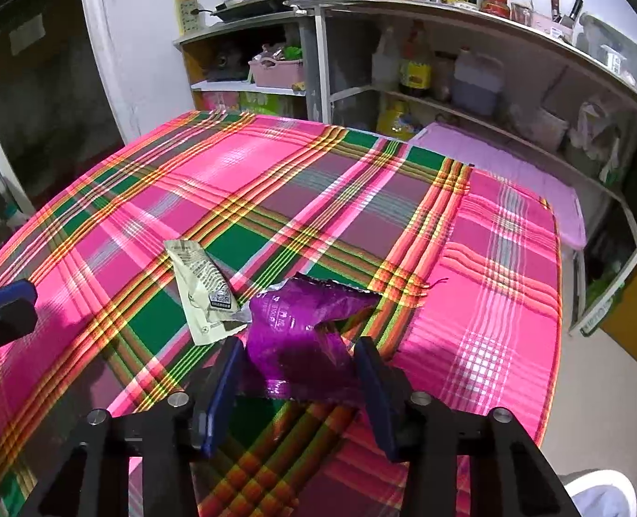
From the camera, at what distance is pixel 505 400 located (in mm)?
111

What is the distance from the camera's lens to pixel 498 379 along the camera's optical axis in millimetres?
119

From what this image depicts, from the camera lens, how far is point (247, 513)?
82 mm

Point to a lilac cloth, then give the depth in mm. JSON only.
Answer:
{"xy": [507, 166], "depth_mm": 649}

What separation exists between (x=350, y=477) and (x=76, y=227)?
0.336 m

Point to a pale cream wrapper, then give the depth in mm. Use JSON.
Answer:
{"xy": [201, 287], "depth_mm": 156}

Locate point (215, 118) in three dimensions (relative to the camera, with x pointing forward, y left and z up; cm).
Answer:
(39.4, 15.9, 22.4)

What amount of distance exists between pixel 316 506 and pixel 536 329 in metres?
0.158

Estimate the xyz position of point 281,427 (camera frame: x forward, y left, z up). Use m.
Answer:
(0.112, 0.016, -0.076)

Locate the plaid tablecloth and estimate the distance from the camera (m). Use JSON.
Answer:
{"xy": [252, 203], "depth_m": 0.227}

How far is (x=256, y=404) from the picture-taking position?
120 mm

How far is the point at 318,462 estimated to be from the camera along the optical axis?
100 millimetres

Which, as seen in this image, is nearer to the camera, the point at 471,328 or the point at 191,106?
the point at 471,328

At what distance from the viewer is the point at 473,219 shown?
20.5 cm

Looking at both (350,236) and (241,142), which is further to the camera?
(241,142)

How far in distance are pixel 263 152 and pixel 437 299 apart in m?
0.231

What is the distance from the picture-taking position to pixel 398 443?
6.2cm

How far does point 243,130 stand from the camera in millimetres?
344

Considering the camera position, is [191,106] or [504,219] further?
[191,106]

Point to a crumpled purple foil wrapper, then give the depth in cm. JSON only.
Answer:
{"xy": [298, 338], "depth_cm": 10.6}

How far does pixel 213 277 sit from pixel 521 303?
0.638ft
